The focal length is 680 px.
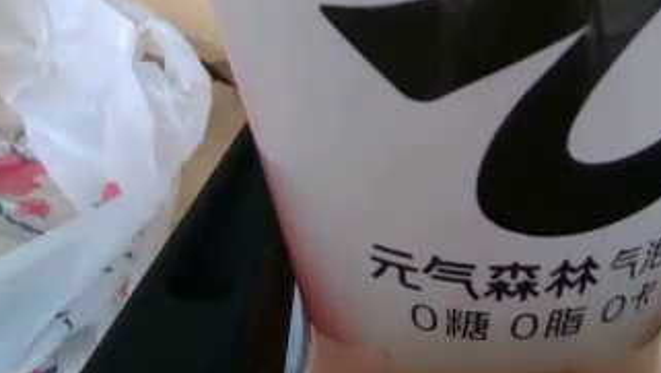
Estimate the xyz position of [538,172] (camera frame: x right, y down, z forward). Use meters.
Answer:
(0.020, -0.001, 0.064)

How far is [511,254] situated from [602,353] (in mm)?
24

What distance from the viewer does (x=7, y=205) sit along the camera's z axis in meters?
0.39

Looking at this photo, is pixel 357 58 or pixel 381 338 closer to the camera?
pixel 357 58

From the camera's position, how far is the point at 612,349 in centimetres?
8.4

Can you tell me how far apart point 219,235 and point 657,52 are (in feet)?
0.19

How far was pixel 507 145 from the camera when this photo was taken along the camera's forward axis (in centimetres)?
6.3

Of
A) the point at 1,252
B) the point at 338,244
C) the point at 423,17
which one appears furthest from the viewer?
the point at 1,252

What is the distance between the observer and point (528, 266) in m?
0.07

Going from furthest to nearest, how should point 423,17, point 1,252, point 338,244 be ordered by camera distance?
point 1,252 > point 338,244 > point 423,17

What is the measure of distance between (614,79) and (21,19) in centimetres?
43.2

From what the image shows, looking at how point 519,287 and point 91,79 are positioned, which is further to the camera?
point 91,79

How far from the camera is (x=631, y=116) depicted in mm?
61

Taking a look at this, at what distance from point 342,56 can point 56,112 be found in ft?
1.28

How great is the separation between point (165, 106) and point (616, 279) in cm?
33.6

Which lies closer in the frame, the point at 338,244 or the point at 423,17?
the point at 423,17

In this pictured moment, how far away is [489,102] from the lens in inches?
2.36

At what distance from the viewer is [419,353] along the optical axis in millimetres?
85

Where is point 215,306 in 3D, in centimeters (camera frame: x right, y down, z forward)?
(-1.3, 1.4, 8.2)

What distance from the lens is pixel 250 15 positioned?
0.211 feet

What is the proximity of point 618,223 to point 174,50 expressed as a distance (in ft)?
1.23

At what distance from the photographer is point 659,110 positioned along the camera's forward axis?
2.40 inches

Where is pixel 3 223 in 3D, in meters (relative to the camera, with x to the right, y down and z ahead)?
(-0.166, 0.018, 0.378)
